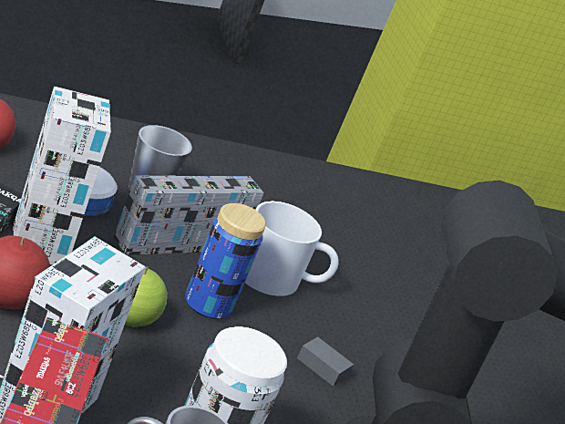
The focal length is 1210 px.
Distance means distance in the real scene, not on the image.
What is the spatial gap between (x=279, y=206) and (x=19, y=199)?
1.101 ft

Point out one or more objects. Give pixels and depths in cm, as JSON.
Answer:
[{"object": "mug", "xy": [284, 254], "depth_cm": 152.7}, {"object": "box", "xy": [63, 171], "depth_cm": 136.8}, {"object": "jar", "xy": [225, 261], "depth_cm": 142.1}]

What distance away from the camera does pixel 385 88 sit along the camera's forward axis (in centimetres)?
241.4

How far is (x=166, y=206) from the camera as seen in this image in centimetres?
150.0

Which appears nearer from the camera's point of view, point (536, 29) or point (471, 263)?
point (471, 263)

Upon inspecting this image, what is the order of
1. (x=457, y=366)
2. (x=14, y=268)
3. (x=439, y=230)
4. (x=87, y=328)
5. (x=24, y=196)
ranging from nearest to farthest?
(x=87, y=328)
(x=457, y=366)
(x=14, y=268)
(x=24, y=196)
(x=439, y=230)

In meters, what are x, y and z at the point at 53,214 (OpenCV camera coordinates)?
(-0.265, 0.003, 1.398)

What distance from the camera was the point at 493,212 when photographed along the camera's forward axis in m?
1.154

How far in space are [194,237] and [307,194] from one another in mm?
306

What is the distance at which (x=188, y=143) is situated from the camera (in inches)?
64.05

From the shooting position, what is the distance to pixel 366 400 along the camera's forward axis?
56.82 inches

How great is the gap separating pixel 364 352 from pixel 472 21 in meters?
0.955

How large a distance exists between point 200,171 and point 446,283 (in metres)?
0.645

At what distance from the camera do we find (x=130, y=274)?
1.167 metres

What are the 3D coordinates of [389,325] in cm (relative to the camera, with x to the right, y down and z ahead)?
(14.1, 15.0, 159.8)

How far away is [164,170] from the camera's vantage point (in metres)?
1.596

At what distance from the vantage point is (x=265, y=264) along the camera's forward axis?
1538 millimetres

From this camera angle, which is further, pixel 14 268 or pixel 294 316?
pixel 294 316
